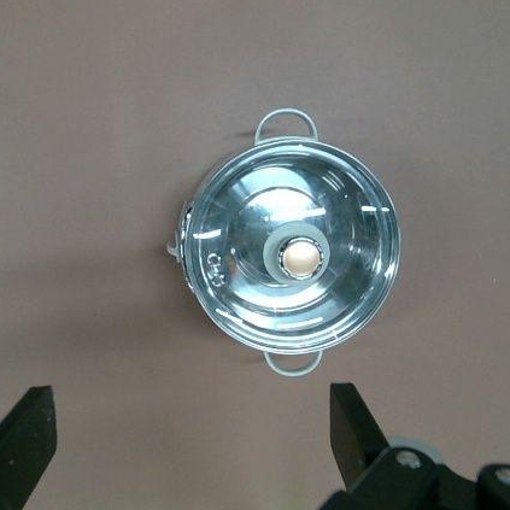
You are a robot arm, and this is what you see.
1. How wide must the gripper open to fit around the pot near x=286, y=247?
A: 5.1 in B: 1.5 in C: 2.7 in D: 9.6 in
D: 9.6 in
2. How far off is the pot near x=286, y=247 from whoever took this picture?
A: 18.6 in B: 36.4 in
A: 18.6 in
